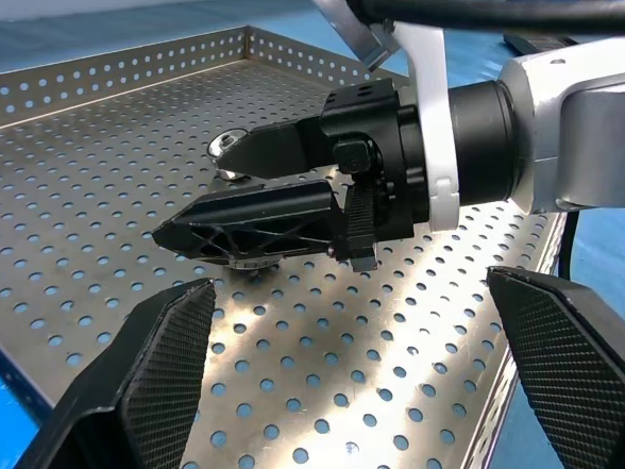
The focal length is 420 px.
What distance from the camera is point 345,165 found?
152mm

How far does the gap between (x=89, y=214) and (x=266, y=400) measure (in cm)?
16.2

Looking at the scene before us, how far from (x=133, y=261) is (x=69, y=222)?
0.05 metres

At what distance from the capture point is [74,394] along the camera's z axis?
0.202 feet

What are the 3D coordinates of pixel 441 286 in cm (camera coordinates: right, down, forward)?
(7.6, 3.1, 24.6)

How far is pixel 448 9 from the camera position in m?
0.09

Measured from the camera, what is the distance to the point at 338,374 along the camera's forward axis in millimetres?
196

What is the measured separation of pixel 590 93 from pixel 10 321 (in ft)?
0.81

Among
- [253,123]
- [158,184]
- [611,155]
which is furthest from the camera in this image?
[253,123]

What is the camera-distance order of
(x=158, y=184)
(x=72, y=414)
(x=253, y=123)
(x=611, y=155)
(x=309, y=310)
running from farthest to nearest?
1. (x=253, y=123)
2. (x=158, y=184)
3. (x=309, y=310)
4. (x=611, y=155)
5. (x=72, y=414)

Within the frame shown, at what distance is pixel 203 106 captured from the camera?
386 millimetres

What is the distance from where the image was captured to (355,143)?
0.15 meters

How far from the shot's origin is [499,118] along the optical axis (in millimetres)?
138

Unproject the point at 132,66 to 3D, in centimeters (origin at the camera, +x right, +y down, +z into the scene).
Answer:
(-16.5, -15.5, 38.1)

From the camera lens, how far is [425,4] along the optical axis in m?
0.09

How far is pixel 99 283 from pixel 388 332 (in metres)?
0.15

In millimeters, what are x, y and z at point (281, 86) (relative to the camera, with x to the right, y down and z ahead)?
(-33, -157, 445)

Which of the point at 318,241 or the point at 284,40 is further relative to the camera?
the point at 284,40

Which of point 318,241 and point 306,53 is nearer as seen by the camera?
point 318,241

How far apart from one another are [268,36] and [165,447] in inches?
18.58

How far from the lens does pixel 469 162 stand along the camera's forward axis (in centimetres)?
14.4

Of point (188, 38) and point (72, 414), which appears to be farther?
point (188, 38)
